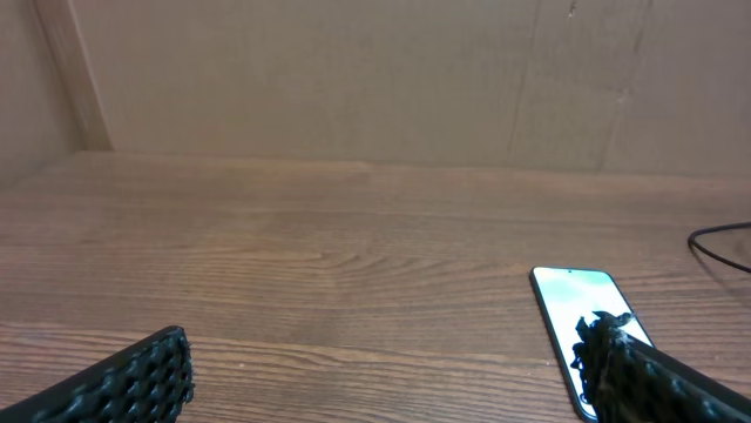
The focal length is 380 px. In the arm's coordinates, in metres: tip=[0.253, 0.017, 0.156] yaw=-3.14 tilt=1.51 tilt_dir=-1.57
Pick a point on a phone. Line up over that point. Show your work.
Phone: pixel (575, 291)
Going straight down, the gripper lands: below the image
Gap right in the image ≈ 0.187 m
Gap up in the image ≈ 0.200 m
Image right, in the arm's axes = (cos(yaw), sin(yaw)) = (cos(-3.14), sin(-3.14)) = (-1.000, -0.002)
Image up, in the arm's axes = (-sin(yaw), cos(yaw)) = (0.002, -1.000)
Move = gap right * image right + gap up * image up = 0.187 * (-1.000, -0.002) + 0.200 * (0.002, -1.000) = (-0.187, -0.200) m
Goal = tip + move = (0.253, 0.017) + (-0.187, -0.200) = (0.066, -0.183) m
Distance to move = sqrt((-0.187)^2 + (-0.200)^2) = 0.274 m
Lined up before moving (within 0.02 m)? 0.274 >= 0.02, so no
